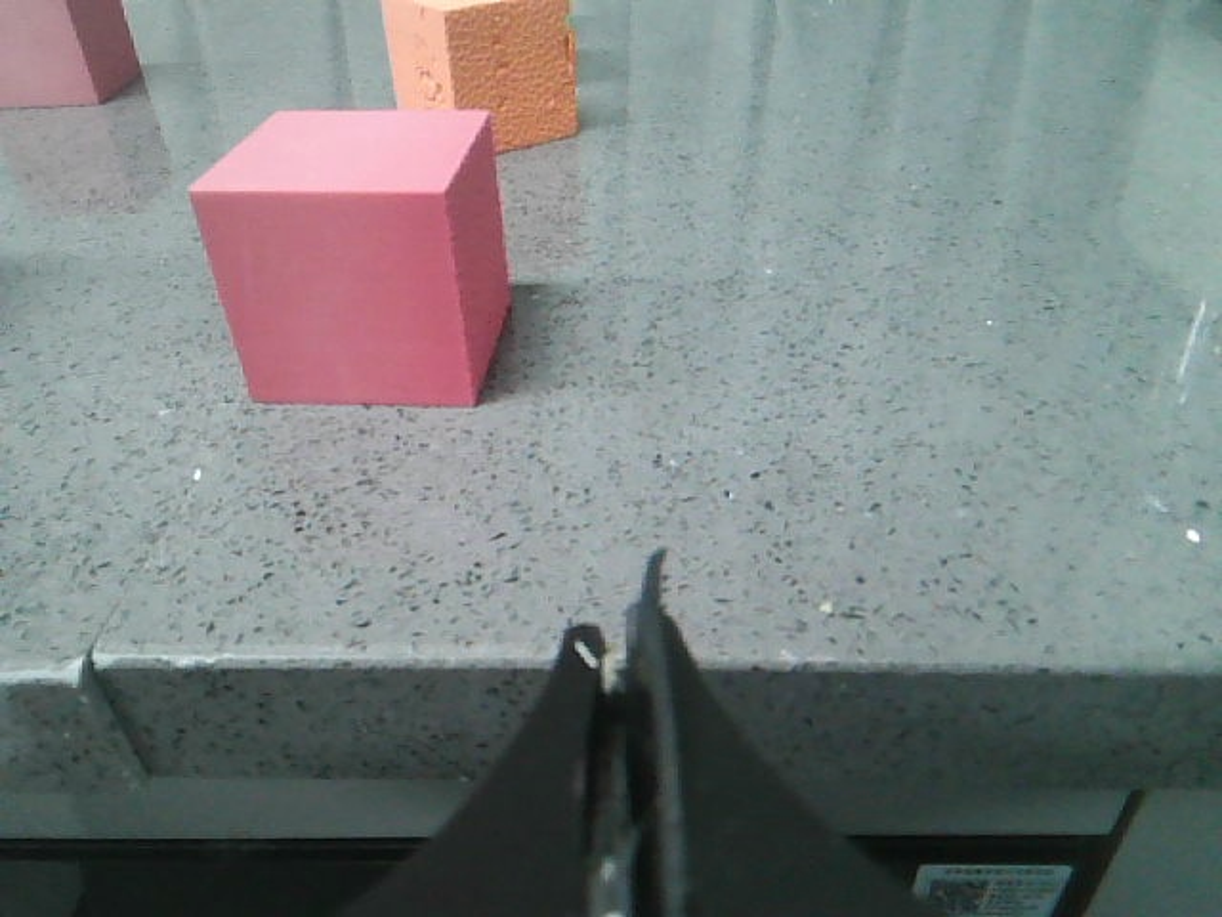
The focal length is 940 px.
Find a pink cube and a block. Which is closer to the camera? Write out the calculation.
Pink cube: at (65, 48), depth ≈ 47.4 cm
Block: at (350, 224), depth ≈ 22.4 cm
Compare the depths: 22.4 < 47.4
Closer to the camera: block
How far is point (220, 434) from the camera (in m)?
0.245
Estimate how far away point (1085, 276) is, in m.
0.300
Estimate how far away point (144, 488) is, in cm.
22.9
